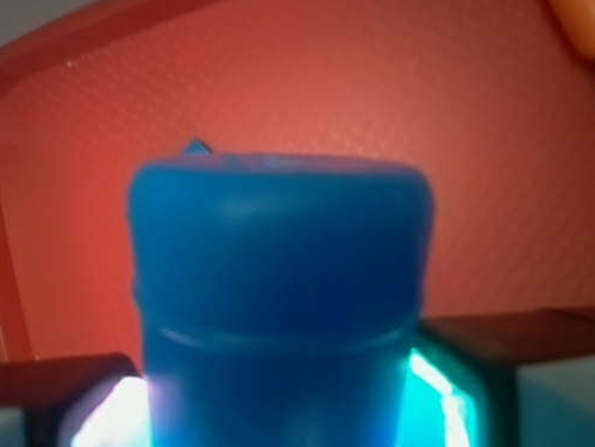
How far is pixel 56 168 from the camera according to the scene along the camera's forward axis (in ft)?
0.745

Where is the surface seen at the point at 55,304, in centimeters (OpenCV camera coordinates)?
(-15.1, 5.0, 22.9)

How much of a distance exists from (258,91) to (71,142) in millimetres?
117

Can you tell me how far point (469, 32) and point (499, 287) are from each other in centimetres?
12.8

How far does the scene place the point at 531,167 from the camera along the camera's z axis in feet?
0.634

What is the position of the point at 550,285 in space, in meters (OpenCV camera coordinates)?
(0.125, 0.030, 0.193)

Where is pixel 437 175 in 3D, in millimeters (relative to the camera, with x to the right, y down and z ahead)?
(70, -24, 200)

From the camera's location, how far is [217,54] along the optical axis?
0.704 feet

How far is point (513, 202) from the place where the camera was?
19.6 cm

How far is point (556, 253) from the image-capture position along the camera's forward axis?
192mm

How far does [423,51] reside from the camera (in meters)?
0.202

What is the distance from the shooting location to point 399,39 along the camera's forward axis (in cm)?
20.3

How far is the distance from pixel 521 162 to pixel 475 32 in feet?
0.225

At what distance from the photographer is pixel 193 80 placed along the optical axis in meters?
0.217

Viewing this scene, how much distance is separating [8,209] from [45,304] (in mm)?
65

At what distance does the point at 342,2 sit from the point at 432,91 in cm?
6.6

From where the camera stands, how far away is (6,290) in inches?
8.73

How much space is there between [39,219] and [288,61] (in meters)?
0.177
